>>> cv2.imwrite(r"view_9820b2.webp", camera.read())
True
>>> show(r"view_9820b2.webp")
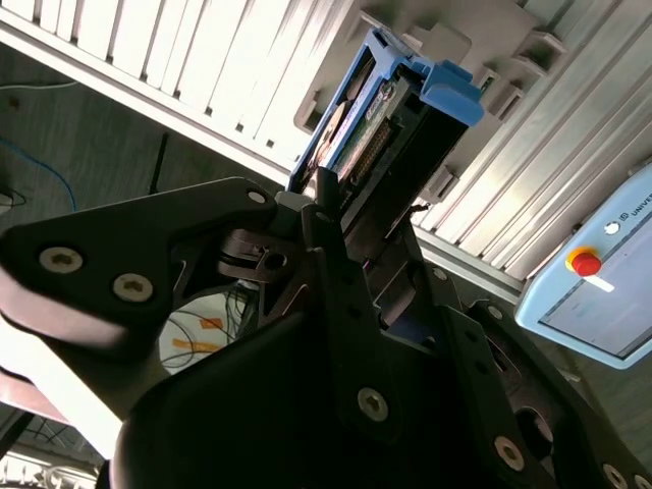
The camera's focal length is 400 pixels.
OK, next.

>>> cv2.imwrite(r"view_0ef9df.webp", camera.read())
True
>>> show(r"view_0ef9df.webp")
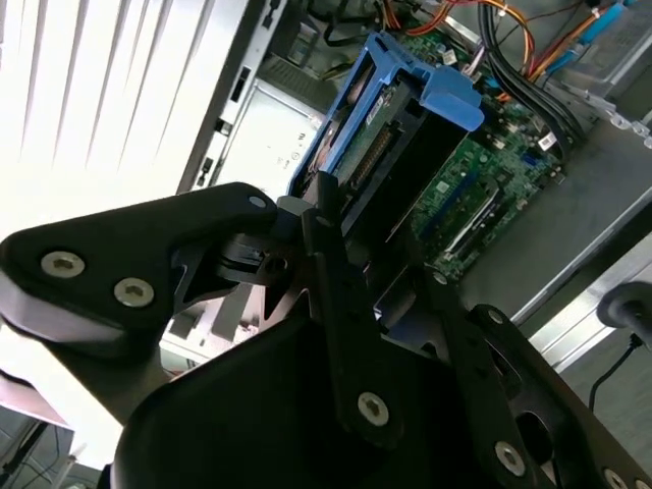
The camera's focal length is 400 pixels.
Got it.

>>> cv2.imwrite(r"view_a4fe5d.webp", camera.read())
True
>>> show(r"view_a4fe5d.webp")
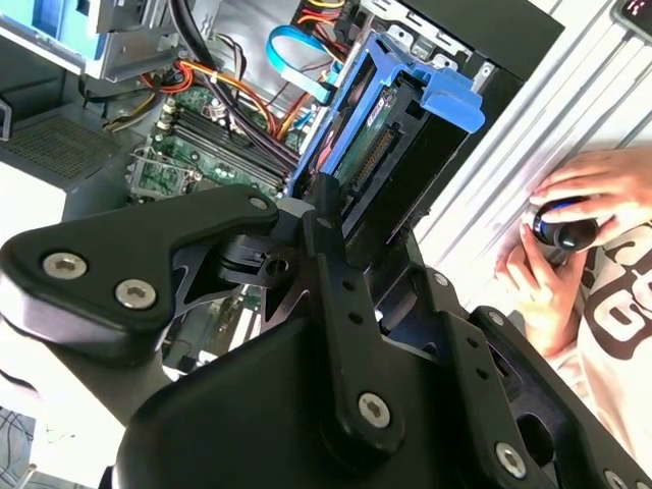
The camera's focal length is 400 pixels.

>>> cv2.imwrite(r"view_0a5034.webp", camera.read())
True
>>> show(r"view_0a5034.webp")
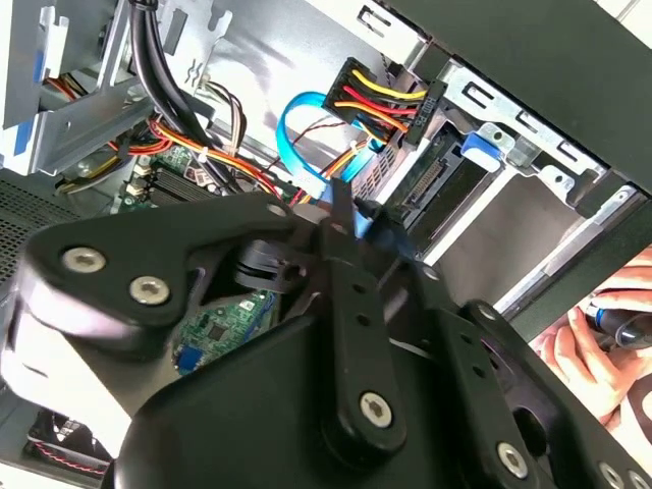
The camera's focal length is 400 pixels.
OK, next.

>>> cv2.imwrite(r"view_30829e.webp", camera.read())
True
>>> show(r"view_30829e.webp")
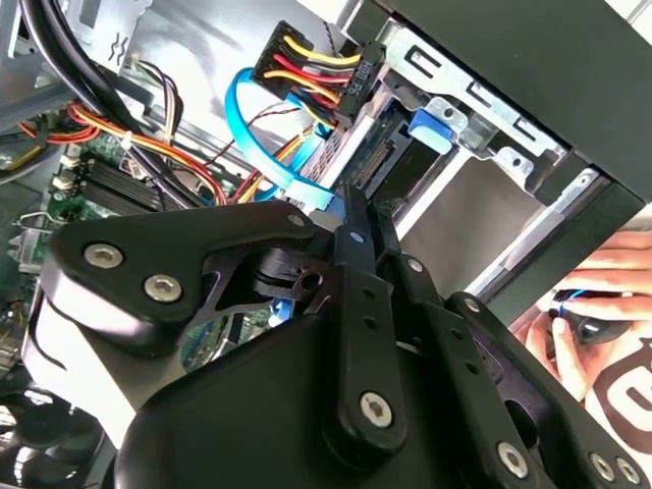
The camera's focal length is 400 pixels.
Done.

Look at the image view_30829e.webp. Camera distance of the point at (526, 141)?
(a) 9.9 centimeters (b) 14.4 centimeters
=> b
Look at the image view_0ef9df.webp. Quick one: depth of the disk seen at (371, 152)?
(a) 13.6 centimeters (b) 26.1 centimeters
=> a
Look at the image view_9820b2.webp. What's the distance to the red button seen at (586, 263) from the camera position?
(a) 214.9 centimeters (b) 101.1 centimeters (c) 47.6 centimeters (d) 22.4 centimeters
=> c
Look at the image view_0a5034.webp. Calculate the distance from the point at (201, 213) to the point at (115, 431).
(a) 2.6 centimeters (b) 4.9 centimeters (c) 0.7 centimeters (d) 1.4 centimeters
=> b
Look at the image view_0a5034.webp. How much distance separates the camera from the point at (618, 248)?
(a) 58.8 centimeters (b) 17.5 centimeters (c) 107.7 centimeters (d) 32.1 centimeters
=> b
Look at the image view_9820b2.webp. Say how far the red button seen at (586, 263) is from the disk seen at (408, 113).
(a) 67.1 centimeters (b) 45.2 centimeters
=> b
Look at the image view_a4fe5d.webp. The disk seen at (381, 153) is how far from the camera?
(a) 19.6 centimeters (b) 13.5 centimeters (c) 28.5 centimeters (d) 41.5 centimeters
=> b
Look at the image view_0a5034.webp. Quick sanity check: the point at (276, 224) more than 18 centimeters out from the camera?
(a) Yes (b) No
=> b
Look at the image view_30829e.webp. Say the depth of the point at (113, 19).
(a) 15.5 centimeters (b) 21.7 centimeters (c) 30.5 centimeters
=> b
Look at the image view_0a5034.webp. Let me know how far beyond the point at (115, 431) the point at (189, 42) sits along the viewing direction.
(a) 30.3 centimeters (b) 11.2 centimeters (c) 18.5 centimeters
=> c
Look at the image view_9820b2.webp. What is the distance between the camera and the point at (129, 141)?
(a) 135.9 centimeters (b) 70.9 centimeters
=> a
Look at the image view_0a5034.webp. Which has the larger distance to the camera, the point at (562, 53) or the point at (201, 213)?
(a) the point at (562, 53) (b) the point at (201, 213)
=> a
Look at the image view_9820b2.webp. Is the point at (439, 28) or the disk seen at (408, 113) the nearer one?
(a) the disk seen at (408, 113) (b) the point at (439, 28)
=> a
